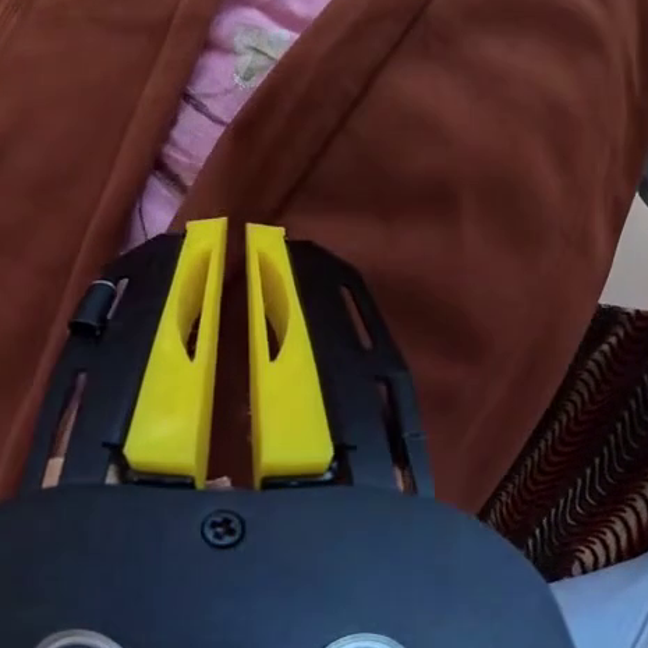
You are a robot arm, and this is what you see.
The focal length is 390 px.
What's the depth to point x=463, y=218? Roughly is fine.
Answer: I'd estimate 181 mm.
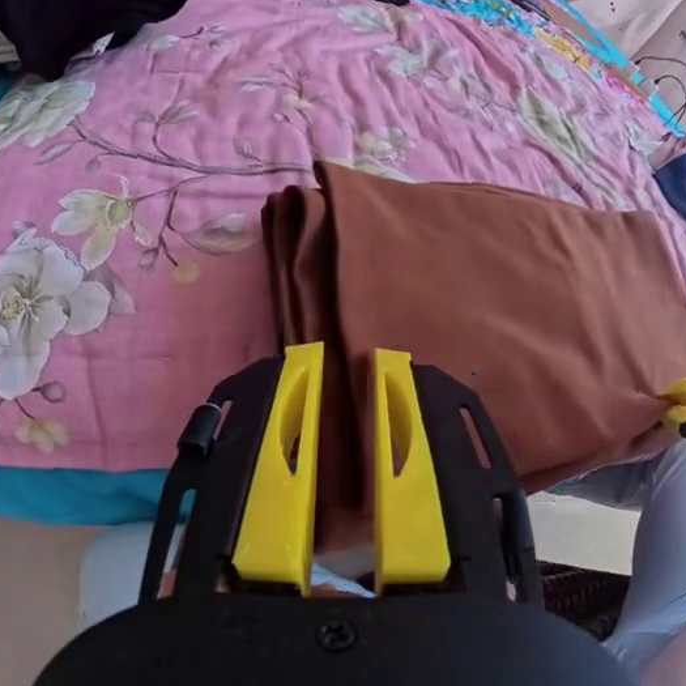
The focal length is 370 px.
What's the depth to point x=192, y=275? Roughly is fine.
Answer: I'd estimate 263 mm.
